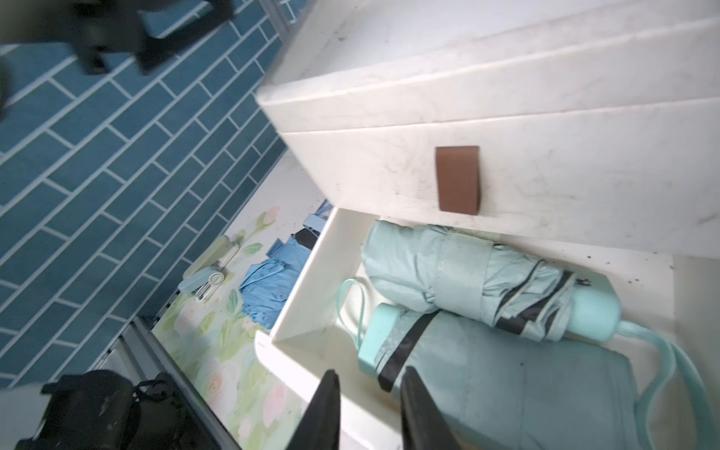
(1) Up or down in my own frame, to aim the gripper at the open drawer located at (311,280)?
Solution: down
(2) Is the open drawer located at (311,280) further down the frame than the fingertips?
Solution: no
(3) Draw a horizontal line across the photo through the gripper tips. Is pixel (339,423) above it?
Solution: no
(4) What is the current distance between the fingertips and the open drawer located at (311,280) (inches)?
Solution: 5.1
